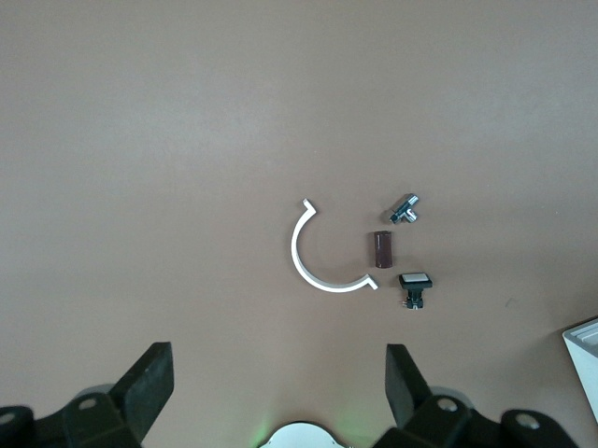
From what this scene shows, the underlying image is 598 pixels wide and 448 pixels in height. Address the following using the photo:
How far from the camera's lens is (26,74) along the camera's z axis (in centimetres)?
61.4

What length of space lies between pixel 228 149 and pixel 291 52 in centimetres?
19.1

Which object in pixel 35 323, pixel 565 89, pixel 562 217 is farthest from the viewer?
pixel 35 323

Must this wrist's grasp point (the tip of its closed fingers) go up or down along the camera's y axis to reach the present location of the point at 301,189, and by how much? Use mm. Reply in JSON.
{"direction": "up", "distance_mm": 130}

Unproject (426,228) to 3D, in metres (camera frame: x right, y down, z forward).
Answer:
(0.218, 0.000, 0.632)

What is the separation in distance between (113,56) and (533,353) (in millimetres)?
913

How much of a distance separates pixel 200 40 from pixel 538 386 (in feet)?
2.85

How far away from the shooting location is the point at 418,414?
10.5 centimetres

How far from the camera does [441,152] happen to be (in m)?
0.61

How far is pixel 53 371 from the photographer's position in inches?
28.24

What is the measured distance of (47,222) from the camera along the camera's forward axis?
0.66 meters

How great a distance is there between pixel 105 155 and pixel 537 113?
2.420 feet

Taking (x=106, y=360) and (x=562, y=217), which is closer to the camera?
(x=562, y=217)

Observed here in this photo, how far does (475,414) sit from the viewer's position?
0.11 m

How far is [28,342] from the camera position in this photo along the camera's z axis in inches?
27.86

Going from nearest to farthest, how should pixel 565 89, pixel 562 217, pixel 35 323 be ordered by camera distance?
1. pixel 565 89
2. pixel 562 217
3. pixel 35 323

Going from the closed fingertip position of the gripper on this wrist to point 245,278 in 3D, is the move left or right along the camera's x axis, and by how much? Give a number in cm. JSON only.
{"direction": "left", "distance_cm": 9.3}

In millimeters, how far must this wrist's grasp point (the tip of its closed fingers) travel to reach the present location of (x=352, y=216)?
488

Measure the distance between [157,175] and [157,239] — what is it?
11.7cm

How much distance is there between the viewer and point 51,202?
0.65m

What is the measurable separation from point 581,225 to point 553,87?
0.24 metres

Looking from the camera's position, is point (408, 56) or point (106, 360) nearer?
point (408, 56)

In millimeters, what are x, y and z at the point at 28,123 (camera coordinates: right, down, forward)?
(-479, -183, 629)

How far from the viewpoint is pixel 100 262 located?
0.67m

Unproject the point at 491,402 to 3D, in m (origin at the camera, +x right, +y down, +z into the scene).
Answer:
(0.364, 0.336, 0.688)

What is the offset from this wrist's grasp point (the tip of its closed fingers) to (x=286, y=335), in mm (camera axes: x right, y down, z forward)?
(-19, 140, 517)

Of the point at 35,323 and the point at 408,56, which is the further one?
the point at 35,323
